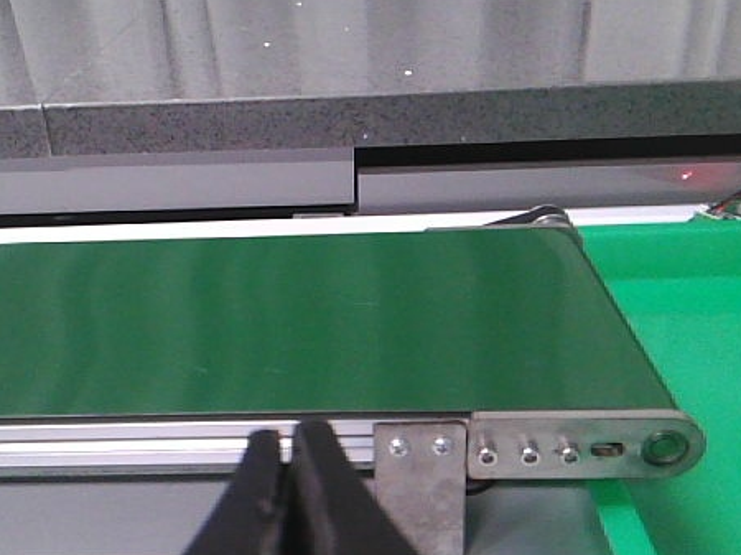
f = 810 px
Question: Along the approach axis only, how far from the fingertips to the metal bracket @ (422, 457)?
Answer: About 0.158 m along the axis.

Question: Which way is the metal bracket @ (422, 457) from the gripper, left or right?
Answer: For the metal bracket @ (422, 457), it's right.

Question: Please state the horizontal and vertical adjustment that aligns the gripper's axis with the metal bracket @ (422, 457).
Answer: The gripper should go 0.047 m to the right and 0.100 m down.

